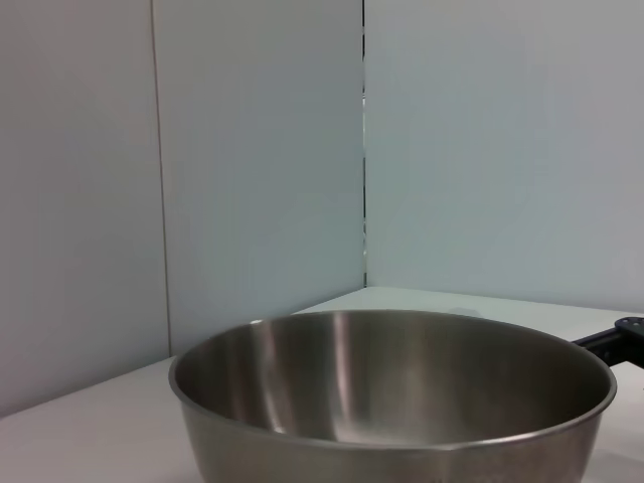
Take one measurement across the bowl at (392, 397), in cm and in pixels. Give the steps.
Real size ≈ 17.7 cm
Edges: (177, 396), (614, 396)
Size in the image = 614 − 177 = 437 px
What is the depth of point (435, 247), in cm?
88.0
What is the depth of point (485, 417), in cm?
36.5
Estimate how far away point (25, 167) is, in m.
0.491
